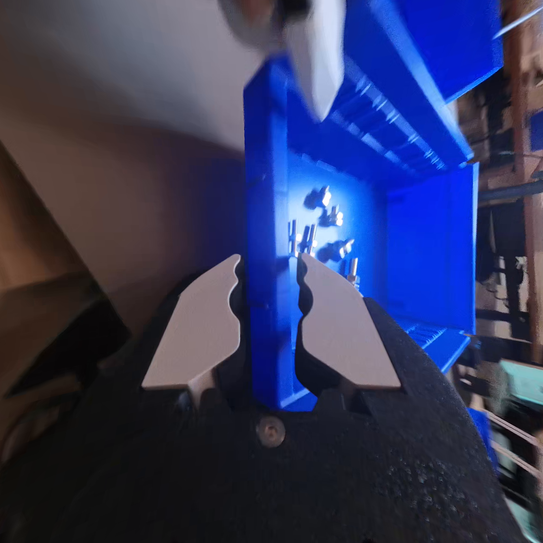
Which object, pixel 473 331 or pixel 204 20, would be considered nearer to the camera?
pixel 204 20

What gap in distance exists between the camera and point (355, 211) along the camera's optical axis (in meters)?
0.29

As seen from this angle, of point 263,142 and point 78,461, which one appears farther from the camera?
point 263,142

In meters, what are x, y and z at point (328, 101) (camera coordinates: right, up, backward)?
(0.032, 0.095, -0.127)

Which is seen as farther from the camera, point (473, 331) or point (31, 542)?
point (473, 331)

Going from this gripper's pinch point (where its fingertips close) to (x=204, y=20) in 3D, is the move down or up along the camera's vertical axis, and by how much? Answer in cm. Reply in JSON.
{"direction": "up", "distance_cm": 19.0}

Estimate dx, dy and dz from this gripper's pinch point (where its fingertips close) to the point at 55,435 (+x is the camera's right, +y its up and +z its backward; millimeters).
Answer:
(-160, -130, -25)

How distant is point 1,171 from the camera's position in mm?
125

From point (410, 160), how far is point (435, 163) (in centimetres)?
3.5

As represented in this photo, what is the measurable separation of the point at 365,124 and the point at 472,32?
12.95 inches

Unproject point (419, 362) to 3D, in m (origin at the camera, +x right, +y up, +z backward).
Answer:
(0.045, -0.027, -0.069)

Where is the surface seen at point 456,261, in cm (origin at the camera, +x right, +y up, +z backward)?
(23.1, 1.2, -28.4)

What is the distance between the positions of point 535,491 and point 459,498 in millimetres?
3900

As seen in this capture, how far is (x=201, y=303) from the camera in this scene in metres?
0.09

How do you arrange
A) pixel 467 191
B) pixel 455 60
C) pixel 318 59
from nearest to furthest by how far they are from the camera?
pixel 318 59 → pixel 467 191 → pixel 455 60

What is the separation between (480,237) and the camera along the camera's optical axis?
1780mm

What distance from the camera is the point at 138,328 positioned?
0.16 metres

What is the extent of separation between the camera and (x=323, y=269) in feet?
0.37

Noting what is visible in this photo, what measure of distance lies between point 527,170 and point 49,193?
76.25 inches

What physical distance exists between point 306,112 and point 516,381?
6.81m

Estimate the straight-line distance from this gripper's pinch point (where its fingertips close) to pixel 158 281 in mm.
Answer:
87

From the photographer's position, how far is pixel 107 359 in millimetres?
164

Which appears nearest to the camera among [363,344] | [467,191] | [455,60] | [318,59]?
[363,344]

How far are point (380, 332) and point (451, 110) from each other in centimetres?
67.1

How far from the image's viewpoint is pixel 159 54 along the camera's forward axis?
0.16 metres

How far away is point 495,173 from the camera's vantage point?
4.913ft

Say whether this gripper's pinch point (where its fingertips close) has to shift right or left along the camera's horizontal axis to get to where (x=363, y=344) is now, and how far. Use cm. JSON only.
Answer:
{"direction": "right", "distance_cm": 3.0}
